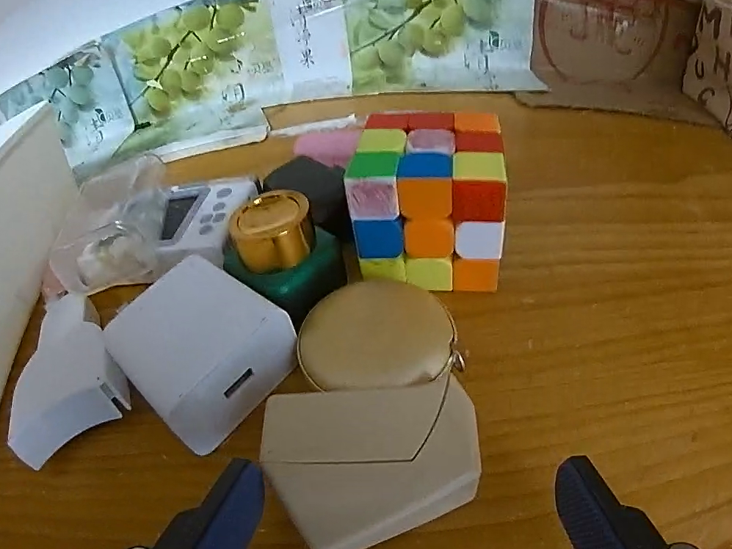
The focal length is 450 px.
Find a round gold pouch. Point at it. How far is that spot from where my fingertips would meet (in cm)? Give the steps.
Where the fingertips would meet: pixel (415, 467), depth ≈ 12.9 cm
Round gold pouch: pixel (376, 335), depth ≈ 14.9 cm
Ahead = object depth - fingertip depth = 14.9 - 12.9 = 2.0 cm
Right of the fingertips ≈ -1.3 cm
Down from the fingertips ≈ -3.9 cm
Distance = sqrt(ahead^2 + right^2 + down^2) = sqrt(2.0^2 + (-1.3)^2 + (-3.9)^2) = 4.6 cm
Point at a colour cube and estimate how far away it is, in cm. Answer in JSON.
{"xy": [431, 202], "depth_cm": 14.7}
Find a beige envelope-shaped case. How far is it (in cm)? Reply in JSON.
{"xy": [372, 470], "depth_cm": 11.6}
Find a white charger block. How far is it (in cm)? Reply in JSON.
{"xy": [200, 349], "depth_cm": 13.3}
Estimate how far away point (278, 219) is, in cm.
14.9
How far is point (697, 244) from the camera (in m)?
0.197
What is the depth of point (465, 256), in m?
0.165
